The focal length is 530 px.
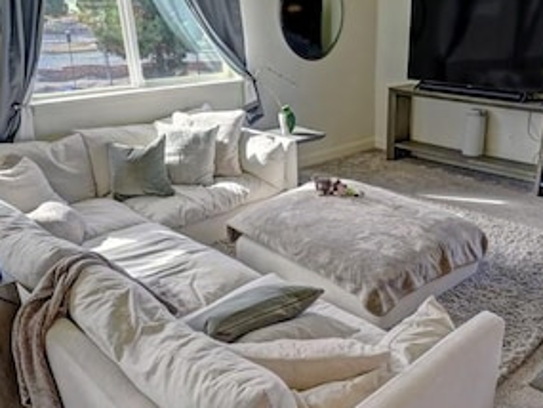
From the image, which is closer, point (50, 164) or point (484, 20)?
point (50, 164)

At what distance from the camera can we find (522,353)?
227 centimetres

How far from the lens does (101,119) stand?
13.4 ft

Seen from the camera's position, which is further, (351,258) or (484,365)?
(351,258)

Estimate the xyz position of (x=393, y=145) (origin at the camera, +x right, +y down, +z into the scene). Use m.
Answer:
(1.27, -0.59, 5.36)

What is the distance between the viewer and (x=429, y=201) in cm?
426

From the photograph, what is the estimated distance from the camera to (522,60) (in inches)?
166

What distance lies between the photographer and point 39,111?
3.83 m

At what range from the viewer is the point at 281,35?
4.90 metres

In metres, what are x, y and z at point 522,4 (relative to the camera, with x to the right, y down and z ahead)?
(2.05, -1.61, 4.13)

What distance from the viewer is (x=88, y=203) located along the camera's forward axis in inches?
136

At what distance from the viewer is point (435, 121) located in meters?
5.27

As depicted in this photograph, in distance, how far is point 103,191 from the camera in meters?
3.64

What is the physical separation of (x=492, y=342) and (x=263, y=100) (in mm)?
3744

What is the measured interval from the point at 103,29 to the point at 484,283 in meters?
3.17

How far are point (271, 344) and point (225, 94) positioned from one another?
3481mm

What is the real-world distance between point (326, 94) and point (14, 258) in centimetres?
398

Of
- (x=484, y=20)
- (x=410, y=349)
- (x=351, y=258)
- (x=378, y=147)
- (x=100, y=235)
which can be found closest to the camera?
(x=410, y=349)

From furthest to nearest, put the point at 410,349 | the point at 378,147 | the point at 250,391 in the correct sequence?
the point at 378,147 > the point at 410,349 > the point at 250,391

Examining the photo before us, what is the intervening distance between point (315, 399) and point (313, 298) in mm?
629

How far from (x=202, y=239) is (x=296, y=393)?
224cm

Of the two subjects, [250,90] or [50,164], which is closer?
[50,164]

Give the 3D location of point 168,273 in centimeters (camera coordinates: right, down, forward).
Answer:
(-44, 32, 248)
